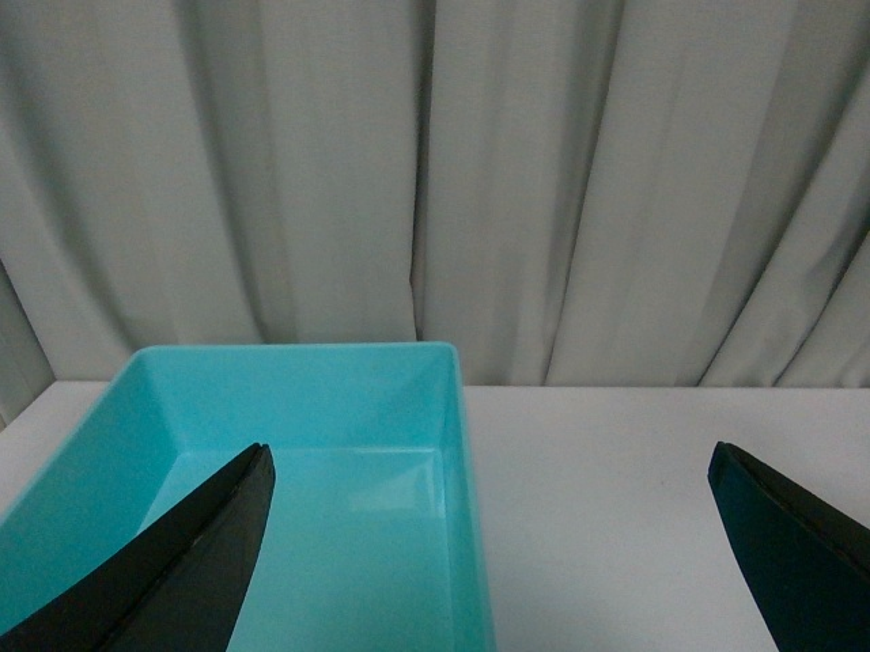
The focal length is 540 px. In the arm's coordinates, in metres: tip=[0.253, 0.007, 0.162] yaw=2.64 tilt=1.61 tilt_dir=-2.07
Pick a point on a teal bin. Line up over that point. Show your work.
Teal bin: at (458, 409)
Spot straight below the gripper: below the image
Error right in the image ≈ 0.009 m
Error up in the image ≈ 0.195 m
Image right, in the arm's axes = (cos(yaw), sin(yaw)) = (cos(2.64), sin(2.64)) = (-0.877, 0.481)
Image up, in the arm's axes = (-sin(yaw), cos(yaw)) = (-0.481, -0.877)
Move = error right * image right + error up * image up = 0.009 * (-0.877, 0.481) + 0.195 * (-0.481, -0.877) = (-0.102, -0.167) m
New position = tip + move = (0.253, 0.007) + (-0.102, -0.167) = (0.151, -0.160) m
Length of the move = sqrt((-0.102)^2 + (-0.167)^2) = 0.196 m
Already lined up (within 0.02 m)? 0.196 >= 0.02, so no
